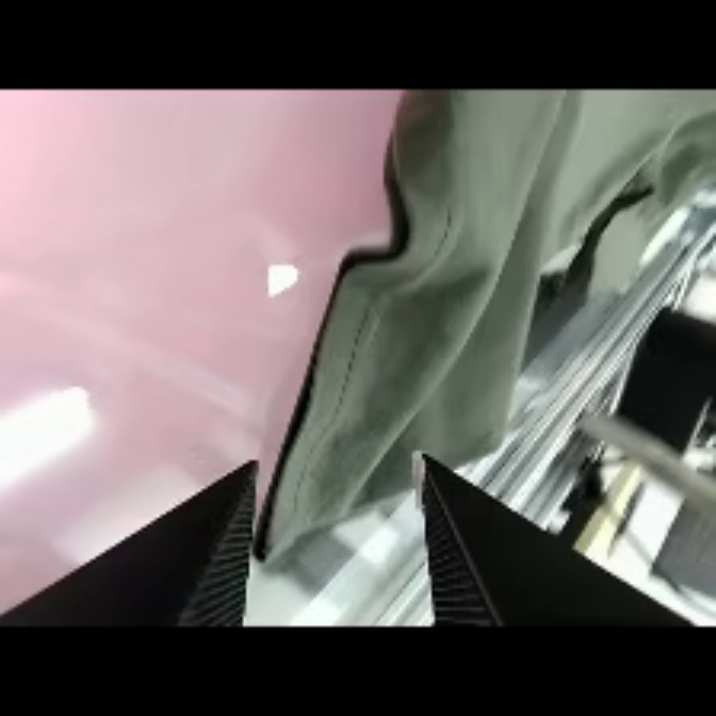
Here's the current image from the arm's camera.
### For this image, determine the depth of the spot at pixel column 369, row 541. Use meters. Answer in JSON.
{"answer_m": 0.415}

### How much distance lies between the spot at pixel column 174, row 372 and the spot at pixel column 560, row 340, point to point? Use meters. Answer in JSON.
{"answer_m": 0.418}

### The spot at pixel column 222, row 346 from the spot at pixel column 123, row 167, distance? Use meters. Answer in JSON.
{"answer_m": 0.073}

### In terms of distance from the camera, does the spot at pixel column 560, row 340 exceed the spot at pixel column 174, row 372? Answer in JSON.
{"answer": true}

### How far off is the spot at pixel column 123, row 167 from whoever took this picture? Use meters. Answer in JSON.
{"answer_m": 0.176}

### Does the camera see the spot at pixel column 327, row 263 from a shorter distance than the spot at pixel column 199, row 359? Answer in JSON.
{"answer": false}

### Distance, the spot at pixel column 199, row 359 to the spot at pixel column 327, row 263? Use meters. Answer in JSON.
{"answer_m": 0.062}

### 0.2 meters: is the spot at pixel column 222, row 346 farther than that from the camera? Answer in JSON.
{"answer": true}

